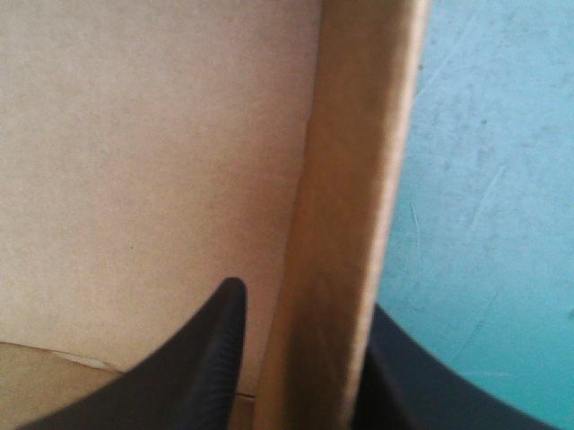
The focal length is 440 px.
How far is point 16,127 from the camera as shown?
0.17 meters

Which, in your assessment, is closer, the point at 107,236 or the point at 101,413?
the point at 101,413

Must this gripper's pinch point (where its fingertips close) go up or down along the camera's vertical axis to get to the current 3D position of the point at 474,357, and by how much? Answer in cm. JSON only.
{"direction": "down", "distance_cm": 3.6}

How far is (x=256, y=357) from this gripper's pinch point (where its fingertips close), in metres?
0.08

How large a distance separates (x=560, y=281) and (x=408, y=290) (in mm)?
59

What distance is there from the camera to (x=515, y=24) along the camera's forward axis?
0.15 m

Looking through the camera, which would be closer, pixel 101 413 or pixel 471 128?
pixel 101 413

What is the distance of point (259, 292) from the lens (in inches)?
7.07

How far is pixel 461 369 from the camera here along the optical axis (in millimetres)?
187

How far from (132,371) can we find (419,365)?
0.163 ft

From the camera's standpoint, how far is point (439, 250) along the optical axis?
175 mm

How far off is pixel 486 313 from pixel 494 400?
0.404 ft

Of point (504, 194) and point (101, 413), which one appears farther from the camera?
point (504, 194)

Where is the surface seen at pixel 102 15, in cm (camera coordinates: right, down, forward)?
(-6.4, -6.2, 15.5)

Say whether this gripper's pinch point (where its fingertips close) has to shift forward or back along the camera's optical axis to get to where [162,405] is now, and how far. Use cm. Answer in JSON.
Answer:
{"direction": "back", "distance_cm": 5.8}

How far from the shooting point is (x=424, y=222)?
17.3 cm

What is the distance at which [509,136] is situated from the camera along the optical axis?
6.45 inches

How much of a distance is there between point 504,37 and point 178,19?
0.11 metres

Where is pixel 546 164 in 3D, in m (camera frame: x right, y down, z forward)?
(0.097, -0.011, 0.166)

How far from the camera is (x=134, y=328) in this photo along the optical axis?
0.605 ft

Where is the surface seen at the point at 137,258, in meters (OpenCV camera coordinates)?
(-0.059, 0.026, 0.177)

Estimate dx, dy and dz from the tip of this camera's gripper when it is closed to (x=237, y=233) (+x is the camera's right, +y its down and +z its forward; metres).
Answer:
(-0.020, -0.017, 0.052)

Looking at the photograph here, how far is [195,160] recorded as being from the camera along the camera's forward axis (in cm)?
16.8

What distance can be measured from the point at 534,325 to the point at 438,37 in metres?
0.12

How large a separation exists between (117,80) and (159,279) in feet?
0.26
